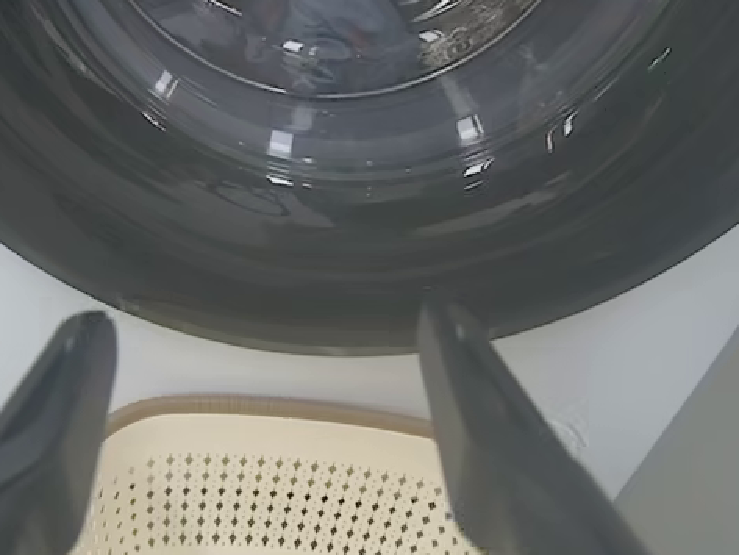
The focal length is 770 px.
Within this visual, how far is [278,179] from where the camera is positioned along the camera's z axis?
385 millimetres

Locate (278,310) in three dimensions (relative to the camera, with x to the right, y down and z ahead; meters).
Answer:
(-0.047, 0.017, 0.398)

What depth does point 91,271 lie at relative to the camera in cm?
37.1

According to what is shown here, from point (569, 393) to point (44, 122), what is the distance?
37.5 cm

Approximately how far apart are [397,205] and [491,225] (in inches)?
1.82

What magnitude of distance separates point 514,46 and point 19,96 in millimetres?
235

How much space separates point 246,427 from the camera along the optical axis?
1.645ft

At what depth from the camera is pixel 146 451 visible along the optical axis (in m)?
0.490

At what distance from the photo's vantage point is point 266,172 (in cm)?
38.3

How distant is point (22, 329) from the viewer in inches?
17.44

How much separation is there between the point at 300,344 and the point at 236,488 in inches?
6.47

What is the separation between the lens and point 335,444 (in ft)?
1.703

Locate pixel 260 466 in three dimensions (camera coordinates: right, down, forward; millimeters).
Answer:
(-73, 125, 524)

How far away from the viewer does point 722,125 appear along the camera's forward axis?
349mm

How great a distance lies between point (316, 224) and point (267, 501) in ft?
0.811

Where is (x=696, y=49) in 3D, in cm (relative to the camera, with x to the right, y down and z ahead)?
(14.0, -9.8, 33.6)

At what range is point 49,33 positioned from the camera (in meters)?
0.318

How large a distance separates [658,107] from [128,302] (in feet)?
0.885
